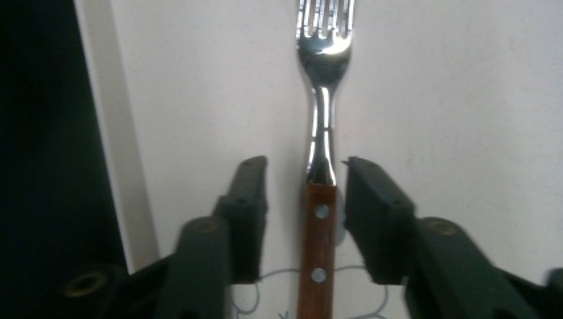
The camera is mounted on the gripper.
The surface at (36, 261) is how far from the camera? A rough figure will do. Approx. 12 cm.
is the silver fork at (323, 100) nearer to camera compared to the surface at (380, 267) No.
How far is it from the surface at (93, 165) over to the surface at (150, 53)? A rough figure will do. Approx. 5 cm.
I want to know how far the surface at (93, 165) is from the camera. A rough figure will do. Approx. 12 cm.
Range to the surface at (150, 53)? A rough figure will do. Approx. 12 cm.
